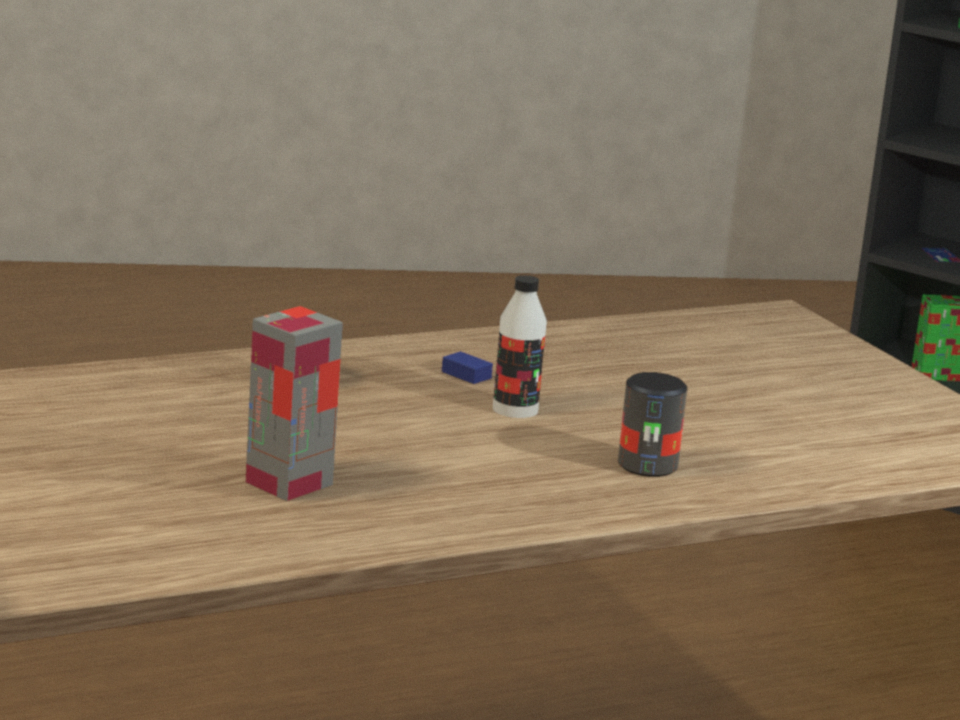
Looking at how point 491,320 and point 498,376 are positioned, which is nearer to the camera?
point 498,376

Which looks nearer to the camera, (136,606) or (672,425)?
(136,606)

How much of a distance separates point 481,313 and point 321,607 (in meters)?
1.689

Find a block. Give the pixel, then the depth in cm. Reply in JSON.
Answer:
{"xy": [467, 367], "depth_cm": 289.9}

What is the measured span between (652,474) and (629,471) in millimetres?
29

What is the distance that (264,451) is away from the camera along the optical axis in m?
2.506

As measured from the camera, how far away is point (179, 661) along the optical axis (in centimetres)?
364.7

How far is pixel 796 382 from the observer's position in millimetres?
3006

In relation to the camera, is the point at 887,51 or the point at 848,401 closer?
the point at 848,401

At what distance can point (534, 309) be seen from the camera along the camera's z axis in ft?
9.067

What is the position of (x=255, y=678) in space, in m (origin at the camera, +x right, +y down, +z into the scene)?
(-0.367, 0.520, 3.613)

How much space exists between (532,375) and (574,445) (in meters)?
0.115

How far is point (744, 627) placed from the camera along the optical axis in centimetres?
393.1

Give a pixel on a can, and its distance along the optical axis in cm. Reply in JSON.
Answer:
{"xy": [652, 424], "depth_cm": 262.4}

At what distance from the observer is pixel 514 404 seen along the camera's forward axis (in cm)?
279.3

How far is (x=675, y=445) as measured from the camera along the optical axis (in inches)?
104.19

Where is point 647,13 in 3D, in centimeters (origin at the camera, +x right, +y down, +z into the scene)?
(42.3, -87.6, 559.2)

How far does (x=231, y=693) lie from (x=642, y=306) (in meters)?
2.294

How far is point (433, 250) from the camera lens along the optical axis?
18.764ft
